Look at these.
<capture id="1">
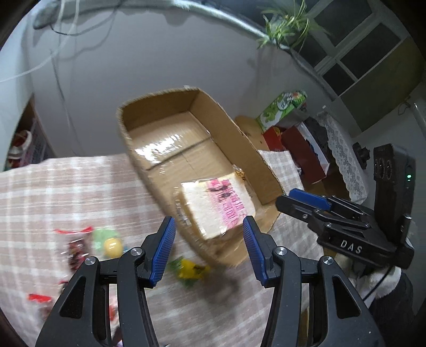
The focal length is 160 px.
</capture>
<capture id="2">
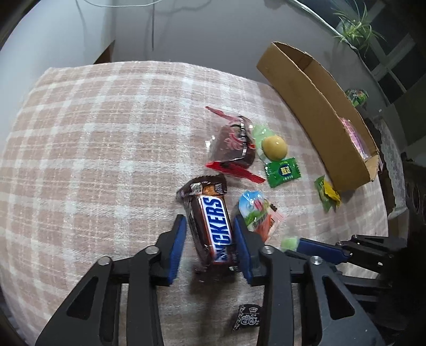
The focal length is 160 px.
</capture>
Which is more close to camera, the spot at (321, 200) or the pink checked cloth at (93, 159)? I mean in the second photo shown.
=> the pink checked cloth at (93, 159)
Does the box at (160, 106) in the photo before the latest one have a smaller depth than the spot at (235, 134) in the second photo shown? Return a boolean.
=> false
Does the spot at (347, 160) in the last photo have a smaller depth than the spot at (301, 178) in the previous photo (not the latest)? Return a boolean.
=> true
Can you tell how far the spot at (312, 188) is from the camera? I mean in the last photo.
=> 17.6 centimeters
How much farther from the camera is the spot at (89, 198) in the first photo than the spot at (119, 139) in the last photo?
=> 4.9 centimeters
